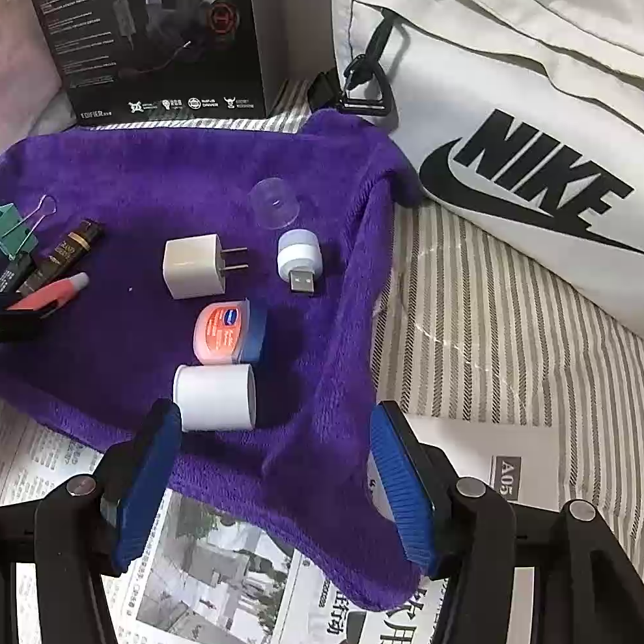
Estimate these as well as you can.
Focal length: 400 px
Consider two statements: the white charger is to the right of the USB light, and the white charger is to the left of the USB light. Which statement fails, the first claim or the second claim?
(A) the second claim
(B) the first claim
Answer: B
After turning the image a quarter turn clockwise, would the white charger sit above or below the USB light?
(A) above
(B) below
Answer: A
